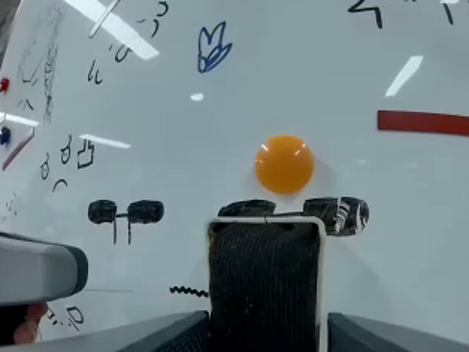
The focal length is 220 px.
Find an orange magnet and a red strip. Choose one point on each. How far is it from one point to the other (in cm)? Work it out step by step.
Orange magnet: pixel (283, 161), depth ≈ 10.8 cm
Red strip: pixel (389, 120), depth ≈ 10.3 cm
Gap in the image plane ≈ 6.0 cm
Depth gap = 10.8 - 10.3 = 0.5 cm
Straight-line distance = √(gap in the image plane² + depth gap²) = √(6.0² + 0.5²) = 6.0 cm
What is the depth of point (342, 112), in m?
0.109
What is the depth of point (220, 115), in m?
0.126
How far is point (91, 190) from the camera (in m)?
0.156
